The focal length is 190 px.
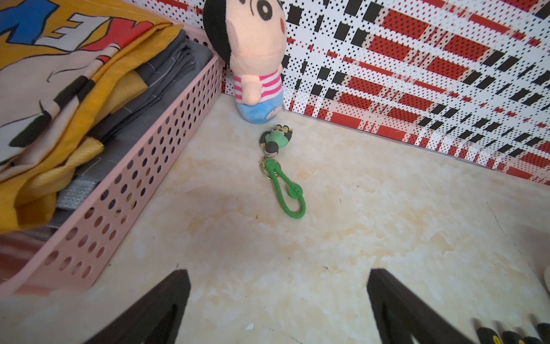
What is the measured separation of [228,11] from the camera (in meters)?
0.209

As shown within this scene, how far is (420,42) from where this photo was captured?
0.317 meters

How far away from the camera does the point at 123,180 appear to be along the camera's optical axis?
0.164 m

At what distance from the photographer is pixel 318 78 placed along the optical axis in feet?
1.235

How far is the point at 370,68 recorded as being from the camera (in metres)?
0.356

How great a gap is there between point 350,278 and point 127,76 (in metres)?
0.324

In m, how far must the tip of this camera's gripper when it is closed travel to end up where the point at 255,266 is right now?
0.130

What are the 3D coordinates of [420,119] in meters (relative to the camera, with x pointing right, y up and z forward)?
(0.321, 0.106, 0.433)

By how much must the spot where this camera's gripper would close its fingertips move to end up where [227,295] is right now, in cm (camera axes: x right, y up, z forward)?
(-5.1, -6.7, 9.7)

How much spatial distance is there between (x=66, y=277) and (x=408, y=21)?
1.568ft

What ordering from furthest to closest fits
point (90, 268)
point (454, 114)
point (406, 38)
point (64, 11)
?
point (454, 114) → point (406, 38) → point (64, 11) → point (90, 268)

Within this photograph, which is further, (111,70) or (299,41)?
(299,41)

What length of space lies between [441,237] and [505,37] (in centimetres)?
31.1

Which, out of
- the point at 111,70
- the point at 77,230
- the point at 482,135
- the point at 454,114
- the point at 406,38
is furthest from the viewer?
the point at 482,135

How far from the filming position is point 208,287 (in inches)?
7.55

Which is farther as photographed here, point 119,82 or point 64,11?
point 64,11

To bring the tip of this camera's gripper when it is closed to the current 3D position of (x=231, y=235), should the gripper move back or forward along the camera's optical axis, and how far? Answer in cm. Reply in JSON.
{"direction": "forward", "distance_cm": 13.0}

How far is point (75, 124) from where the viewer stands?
0.517 feet

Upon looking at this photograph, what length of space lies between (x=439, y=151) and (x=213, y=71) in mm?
537

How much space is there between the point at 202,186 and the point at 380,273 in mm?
217

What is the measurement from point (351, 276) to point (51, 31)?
1.402ft

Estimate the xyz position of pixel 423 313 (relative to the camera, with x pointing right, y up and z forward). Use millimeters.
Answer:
(50, -46, 66)

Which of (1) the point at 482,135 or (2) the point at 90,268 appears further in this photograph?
(1) the point at 482,135

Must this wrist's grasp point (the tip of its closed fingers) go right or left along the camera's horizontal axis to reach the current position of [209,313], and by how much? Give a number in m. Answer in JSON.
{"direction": "left", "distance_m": 0.065}

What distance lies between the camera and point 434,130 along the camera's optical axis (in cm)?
45.3

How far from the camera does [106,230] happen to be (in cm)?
16.3

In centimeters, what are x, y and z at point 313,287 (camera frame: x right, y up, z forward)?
(4.0, -12.4, 21.7)
